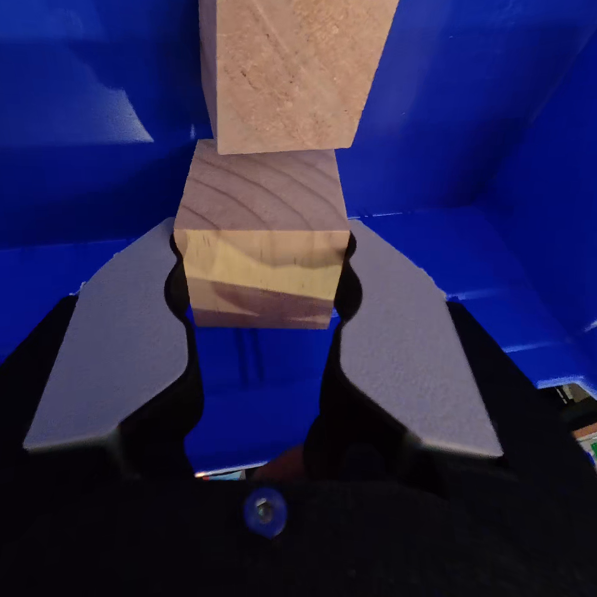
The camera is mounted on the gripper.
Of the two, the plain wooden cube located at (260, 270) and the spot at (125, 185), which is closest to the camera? the plain wooden cube located at (260, 270)
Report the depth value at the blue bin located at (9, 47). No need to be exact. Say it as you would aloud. ninety-two millimetres
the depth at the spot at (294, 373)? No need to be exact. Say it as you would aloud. one hundred fifty-four millimetres
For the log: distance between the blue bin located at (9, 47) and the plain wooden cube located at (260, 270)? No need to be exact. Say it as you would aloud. ninety-eight millimetres
